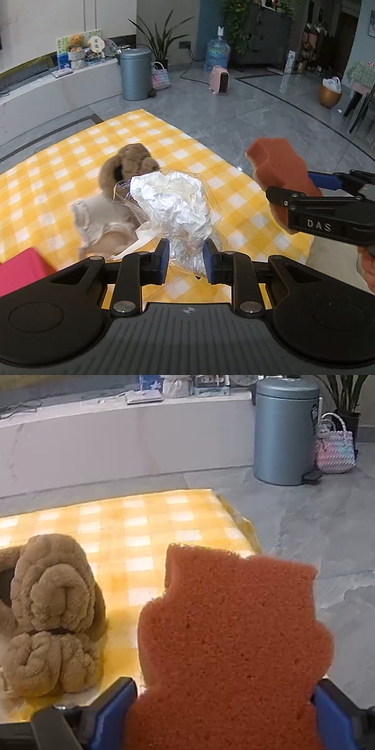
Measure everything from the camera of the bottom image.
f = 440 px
From the camera's viewpoint, the farther of the brown plush dog seen at 51,610 and the low TV bench seen at 28,449 is the low TV bench.
The width of the blue-grey bin seen at 286,429 is 23.4 centimeters.
